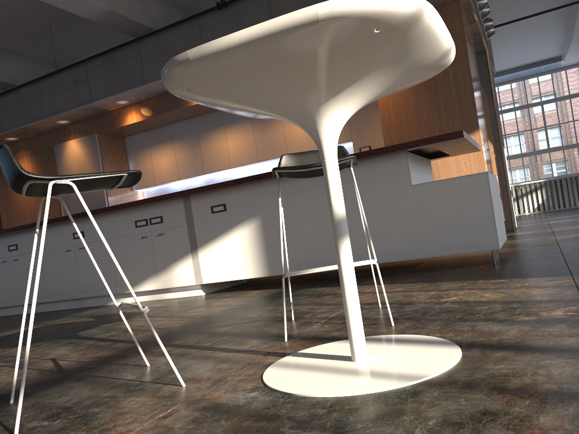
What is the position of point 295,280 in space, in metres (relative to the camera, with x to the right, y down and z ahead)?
(-0.14, 0.49, 4.67)

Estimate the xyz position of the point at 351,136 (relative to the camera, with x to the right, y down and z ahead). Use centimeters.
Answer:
(54, -122, 667)

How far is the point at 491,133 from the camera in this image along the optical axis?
23.3 feet

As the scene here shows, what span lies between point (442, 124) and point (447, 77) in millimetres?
517

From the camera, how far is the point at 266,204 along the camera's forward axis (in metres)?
4.22

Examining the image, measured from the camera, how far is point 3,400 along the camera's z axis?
178 centimetres

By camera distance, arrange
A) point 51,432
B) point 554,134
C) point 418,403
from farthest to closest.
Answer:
point 554,134 > point 51,432 > point 418,403

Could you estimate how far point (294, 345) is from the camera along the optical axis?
1.96 meters

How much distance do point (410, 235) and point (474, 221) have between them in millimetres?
469

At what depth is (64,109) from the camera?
24.2ft

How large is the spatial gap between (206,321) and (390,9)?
87.8 inches

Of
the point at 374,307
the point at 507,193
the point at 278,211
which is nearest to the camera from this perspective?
the point at 374,307

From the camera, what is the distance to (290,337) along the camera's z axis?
6.99 feet

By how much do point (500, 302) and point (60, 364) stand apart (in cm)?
201

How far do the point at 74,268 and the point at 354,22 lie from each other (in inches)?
191

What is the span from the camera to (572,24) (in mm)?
9659

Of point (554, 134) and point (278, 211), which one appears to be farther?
point (554, 134)

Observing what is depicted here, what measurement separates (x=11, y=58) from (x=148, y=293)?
18.3 feet

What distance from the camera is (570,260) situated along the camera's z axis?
10.5 feet

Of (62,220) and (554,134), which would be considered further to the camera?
(554,134)

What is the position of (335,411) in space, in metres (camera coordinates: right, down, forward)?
(0.06, 0.44, 1.19)

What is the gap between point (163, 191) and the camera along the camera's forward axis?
27.3ft

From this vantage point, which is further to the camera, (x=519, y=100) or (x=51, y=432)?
(x=519, y=100)
